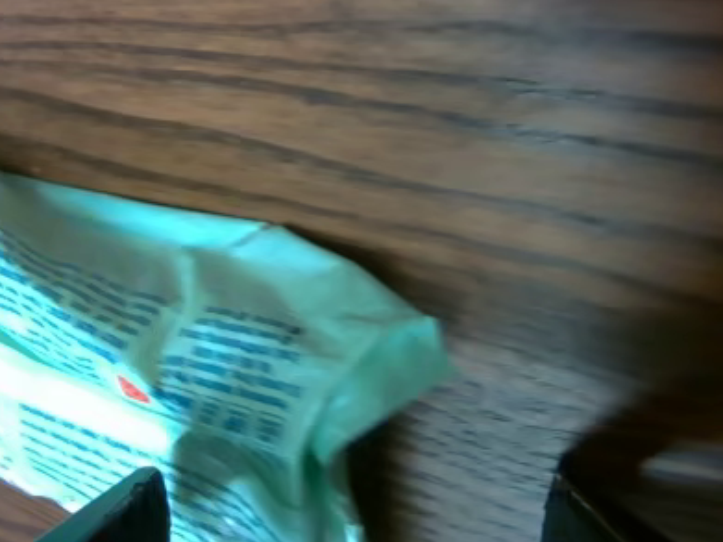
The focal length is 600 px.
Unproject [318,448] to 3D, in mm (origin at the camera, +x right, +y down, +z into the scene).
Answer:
(-7, 30, 100)

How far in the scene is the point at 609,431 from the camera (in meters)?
0.089

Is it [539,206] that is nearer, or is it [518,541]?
[539,206]

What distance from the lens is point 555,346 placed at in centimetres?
8.8

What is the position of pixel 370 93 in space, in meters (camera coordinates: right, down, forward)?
(0.001, -0.026, 0.087)

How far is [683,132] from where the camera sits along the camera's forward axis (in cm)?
7.2

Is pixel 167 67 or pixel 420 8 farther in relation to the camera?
pixel 167 67

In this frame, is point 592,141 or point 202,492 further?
point 202,492

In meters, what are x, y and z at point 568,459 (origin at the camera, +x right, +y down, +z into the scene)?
(0.033, 0.030, 0.094)

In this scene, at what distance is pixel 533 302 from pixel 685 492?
0.036 metres

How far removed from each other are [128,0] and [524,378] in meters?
0.089

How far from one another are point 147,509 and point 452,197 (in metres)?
0.063

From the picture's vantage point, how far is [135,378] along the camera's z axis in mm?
104

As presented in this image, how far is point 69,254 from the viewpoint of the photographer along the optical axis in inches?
4.44

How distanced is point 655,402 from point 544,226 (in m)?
0.030

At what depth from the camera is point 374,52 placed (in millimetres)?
85

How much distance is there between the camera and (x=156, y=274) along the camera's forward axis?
10.8 cm

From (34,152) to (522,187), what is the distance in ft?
0.329

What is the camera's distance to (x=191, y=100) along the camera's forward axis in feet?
0.335

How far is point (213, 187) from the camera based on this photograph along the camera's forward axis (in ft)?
0.349

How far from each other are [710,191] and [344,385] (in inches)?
2.26
